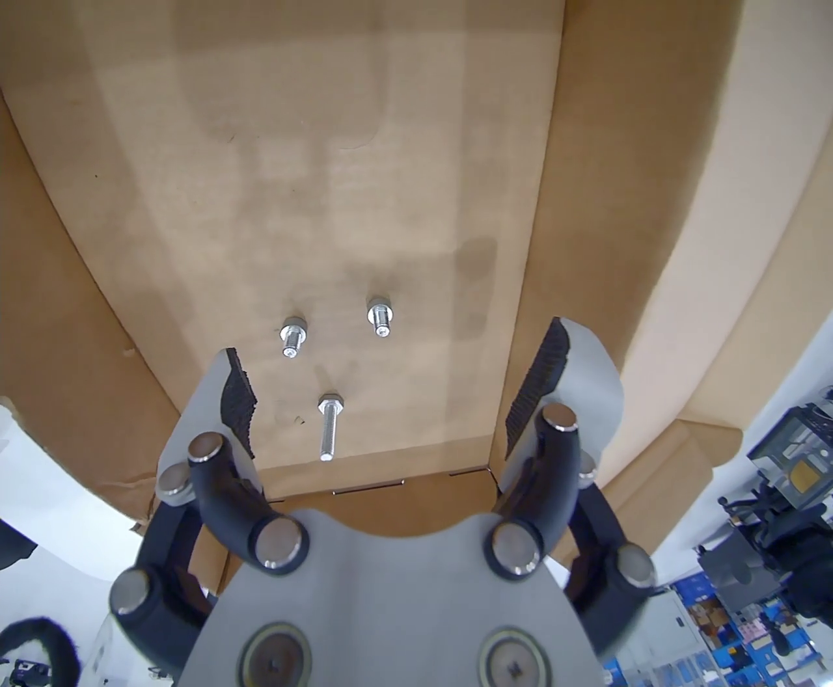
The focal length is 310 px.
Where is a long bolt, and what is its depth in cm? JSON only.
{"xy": [328, 426], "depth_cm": 17.7}
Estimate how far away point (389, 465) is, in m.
0.238
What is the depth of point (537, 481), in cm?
6.8
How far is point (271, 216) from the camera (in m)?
0.129
